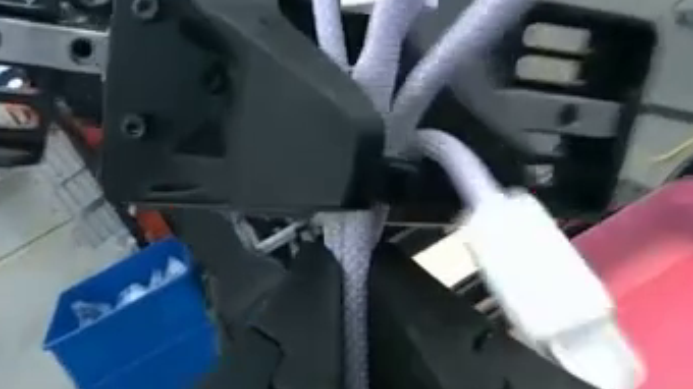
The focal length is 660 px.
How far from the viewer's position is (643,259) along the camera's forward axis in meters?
0.600

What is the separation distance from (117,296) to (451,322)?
2.500m

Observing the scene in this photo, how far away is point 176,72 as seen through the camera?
0.133m

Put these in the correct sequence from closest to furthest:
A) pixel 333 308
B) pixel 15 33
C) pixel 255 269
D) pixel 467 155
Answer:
pixel 333 308, pixel 467 155, pixel 15 33, pixel 255 269

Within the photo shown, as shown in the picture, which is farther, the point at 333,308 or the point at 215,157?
the point at 215,157

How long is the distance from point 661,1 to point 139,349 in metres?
2.955

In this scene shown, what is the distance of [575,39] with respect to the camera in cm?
18.4

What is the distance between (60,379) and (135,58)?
2.846m

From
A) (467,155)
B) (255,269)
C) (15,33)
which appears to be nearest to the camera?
(467,155)

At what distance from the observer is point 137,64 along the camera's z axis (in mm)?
131

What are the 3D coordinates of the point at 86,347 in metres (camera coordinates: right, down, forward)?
(-0.863, 0.507, 2.144)

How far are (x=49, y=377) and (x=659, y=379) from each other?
268.9 centimetres

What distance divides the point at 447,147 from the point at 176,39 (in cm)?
6.2

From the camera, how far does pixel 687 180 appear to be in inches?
22.90

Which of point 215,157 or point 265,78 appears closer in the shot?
point 265,78

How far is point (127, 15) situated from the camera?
128mm

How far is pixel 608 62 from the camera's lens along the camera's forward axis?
186 millimetres

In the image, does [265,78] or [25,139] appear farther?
[25,139]

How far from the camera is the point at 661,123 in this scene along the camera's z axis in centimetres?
253.2

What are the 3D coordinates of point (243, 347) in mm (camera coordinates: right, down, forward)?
(-11, 16, 70)

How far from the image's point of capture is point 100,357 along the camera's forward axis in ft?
7.103

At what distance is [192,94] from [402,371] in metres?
0.082

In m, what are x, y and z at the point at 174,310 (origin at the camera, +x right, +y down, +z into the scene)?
(-0.576, 0.386, 2.181)
